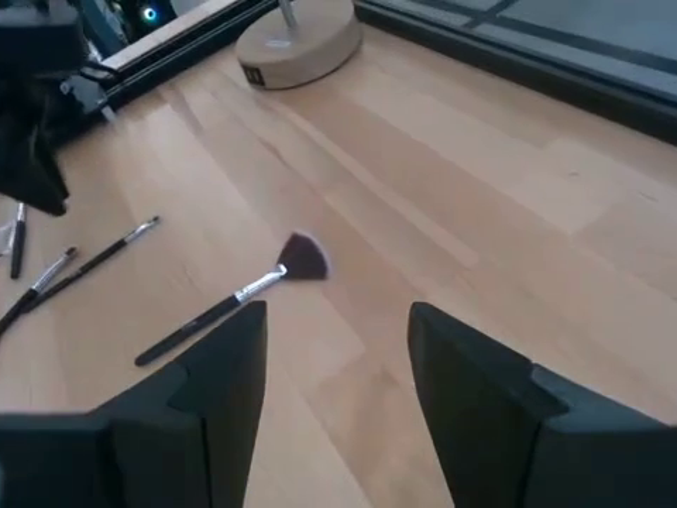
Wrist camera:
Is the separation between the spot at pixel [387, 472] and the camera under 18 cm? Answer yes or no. No.
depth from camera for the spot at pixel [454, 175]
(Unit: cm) Somewhere near 35.1 cm.
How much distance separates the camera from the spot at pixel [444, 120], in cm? 39.4 cm from the camera.
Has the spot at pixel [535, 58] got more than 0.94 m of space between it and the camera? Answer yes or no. No.
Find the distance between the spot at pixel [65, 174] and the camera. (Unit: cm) 50.1 cm.
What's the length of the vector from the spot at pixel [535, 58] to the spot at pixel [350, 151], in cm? Best guess: 16.6 cm.
